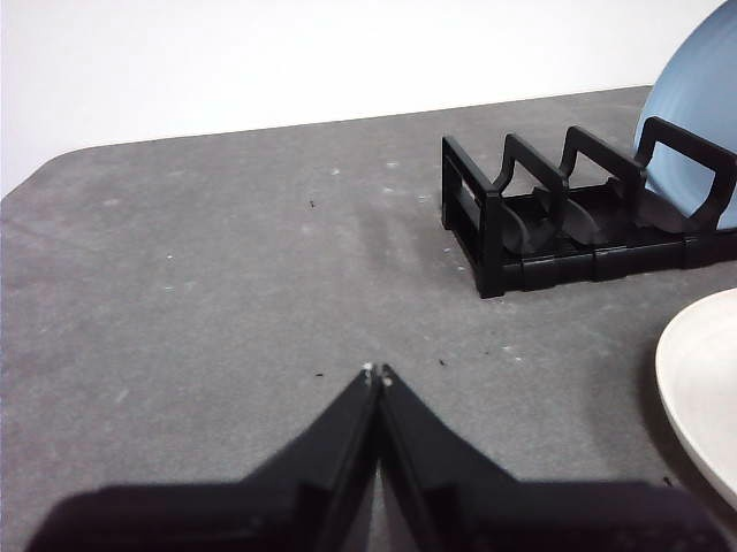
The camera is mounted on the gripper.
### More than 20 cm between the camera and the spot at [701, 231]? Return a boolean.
True

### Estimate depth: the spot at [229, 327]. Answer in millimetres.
About 352 mm.

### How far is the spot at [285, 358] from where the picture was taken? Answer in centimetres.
32.2 cm, roughly.

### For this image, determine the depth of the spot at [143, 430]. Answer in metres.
The camera is 0.280 m from the spot at [143, 430].

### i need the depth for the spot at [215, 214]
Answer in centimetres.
50.5 cm from the camera.

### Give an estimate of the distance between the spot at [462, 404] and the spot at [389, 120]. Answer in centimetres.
The distance is about 53.8 cm.

